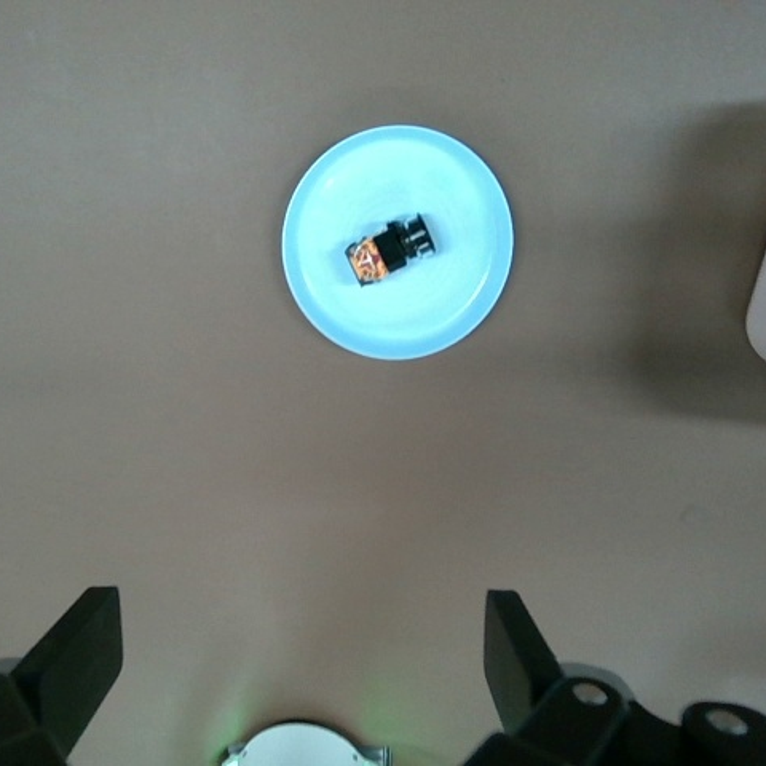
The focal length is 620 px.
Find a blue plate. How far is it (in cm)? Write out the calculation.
Pixel: (394, 171)
Endpoints: (398, 126), (398, 358)
Size in pixels = 358 - 126 = 232 px
Physical size ≈ 18.5 cm
Depth = focal length * physical size / size in pixels = 620 * 18.5 / 232 = 49.4 cm
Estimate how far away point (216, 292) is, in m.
0.54
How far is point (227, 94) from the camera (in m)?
0.48
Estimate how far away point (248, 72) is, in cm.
47.9
